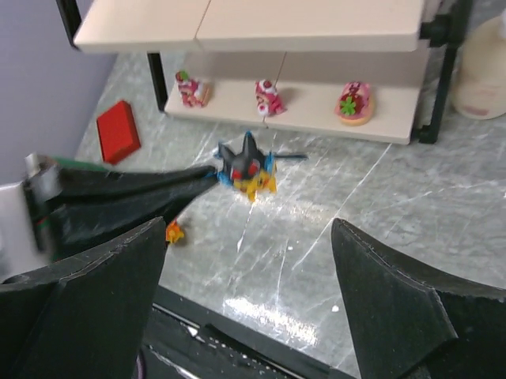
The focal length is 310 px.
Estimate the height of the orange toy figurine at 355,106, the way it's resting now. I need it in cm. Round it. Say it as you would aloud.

Eight centimetres.

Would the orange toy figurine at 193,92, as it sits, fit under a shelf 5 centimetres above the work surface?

No.

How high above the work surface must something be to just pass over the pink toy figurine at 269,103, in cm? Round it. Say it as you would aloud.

Nine centimetres.

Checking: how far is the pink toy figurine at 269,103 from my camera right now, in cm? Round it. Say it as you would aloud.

Fifty centimetres.

